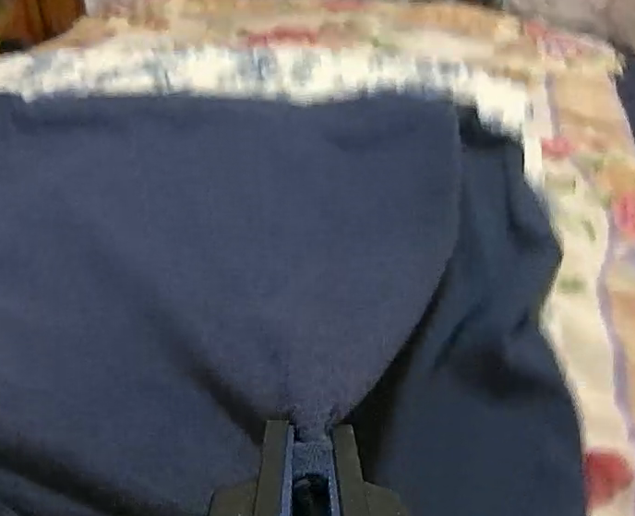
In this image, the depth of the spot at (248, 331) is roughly seven inches.
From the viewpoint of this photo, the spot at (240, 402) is six inches away.
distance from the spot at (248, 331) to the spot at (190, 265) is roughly two inches
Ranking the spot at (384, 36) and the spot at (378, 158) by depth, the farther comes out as the spot at (384, 36).
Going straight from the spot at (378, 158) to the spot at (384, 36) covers forty-two inches.
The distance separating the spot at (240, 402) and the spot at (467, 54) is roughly forty-six inches.
